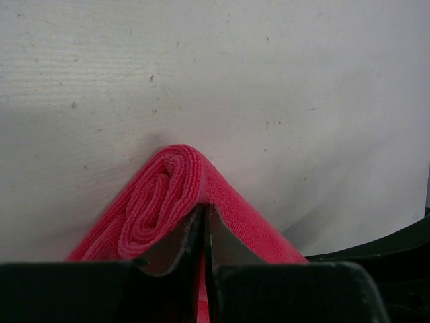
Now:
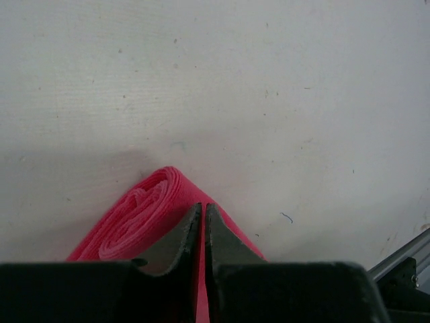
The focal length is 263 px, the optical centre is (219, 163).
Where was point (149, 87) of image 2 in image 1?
[119, 148]
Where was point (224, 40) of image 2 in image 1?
[215, 68]
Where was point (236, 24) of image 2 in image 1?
[230, 44]
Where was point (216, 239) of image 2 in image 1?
on the gripper
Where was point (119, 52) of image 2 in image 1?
[72, 107]
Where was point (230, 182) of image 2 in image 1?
hidden
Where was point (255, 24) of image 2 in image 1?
[253, 41]
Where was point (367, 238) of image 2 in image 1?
hidden
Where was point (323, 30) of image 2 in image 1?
[328, 38]
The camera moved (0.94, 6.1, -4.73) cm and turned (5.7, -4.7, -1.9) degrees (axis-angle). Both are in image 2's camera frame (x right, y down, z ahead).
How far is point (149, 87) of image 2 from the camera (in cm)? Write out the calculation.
In image 1: (119, 148)
Lens distortion: small
With the camera's turn undone = (119, 148) rotated by (-5.7, 4.7, 1.9) degrees = (143, 171)
Disparity in y = 171 - 87 = 84 px
Pixels from centre = 171 - 163 = 8 px
Depth = (focal length * move down - pixels from centre * move ahead) / disparity = (263 * 6.1 - 8 * (-4.73)) / 84 = (1604.3 - (-37.84)) / 84 = 1642.14 / 84 = 19.5 cm
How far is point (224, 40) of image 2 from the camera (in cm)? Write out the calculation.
In image 1: (215, 68)
Lens distortion: small
With the camera's turn undone = (215, 68) rotated by (-5.7, 4.7, 1.9) degrees = (239, 97)
Disparity in y = 97 - 40 = 57 px
Pixels from centre = 97 - 163 = -66 px
Depth = (focal length * move down - pixels from centre * move ahead) / disparity = (263 * 6.1 - (-66) * (-4.73)) / 57 = (1604.3 - 312.18) / 57 = 1292.12 / 57 = 22.7 cm
